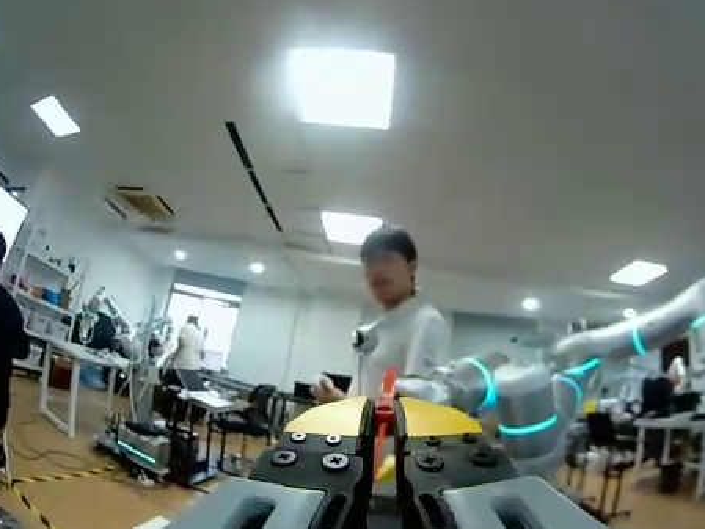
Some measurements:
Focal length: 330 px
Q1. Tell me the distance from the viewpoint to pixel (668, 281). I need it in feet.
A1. About 10.8 ft.

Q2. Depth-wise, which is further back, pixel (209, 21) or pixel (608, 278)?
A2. Pixel (608, 278).

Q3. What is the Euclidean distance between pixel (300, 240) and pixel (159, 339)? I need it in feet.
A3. About 7.8 ft.

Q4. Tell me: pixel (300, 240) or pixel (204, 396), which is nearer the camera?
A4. Pixel (204, 396).

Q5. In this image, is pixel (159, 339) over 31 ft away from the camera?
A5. No.

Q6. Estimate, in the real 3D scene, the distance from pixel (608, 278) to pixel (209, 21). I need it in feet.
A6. About 16.8 ft.

